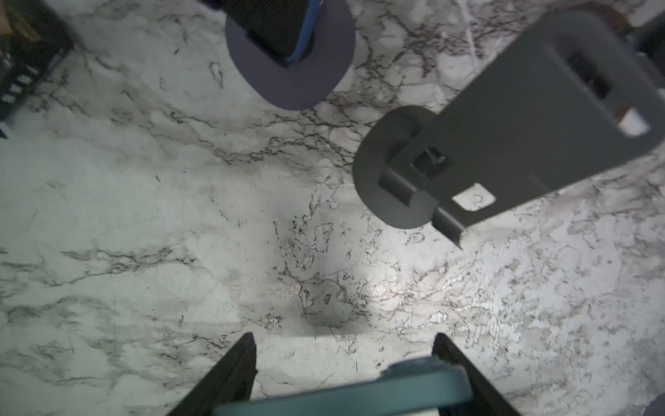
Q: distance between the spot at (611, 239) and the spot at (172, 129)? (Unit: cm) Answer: 35.9 cm or so.
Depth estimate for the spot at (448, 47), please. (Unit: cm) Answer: Around 16.1 cm.
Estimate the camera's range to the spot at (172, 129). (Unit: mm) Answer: I'd say 163 mm.
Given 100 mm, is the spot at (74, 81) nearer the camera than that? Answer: no
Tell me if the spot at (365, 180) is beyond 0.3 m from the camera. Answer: no
